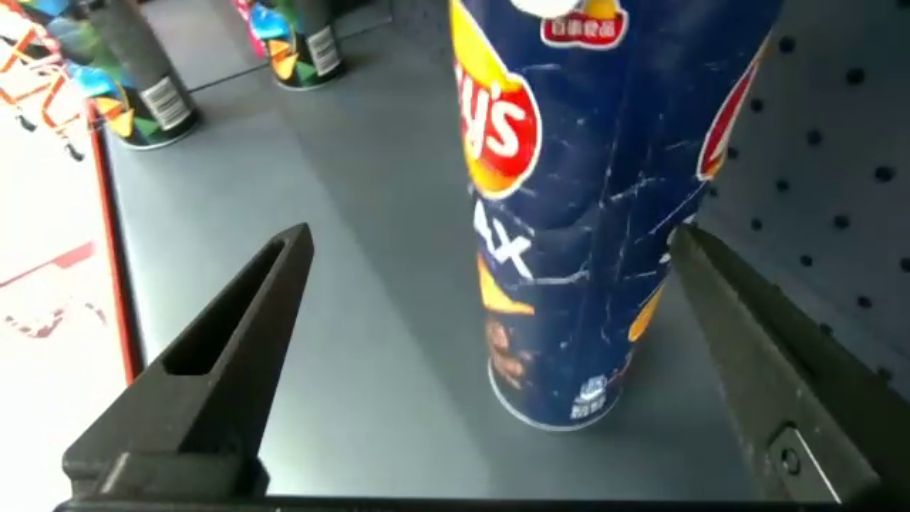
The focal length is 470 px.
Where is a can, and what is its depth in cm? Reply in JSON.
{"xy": [289, 22], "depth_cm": 37.0}
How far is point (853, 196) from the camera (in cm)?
18.1
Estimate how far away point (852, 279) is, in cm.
19.4
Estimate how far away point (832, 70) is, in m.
0.17
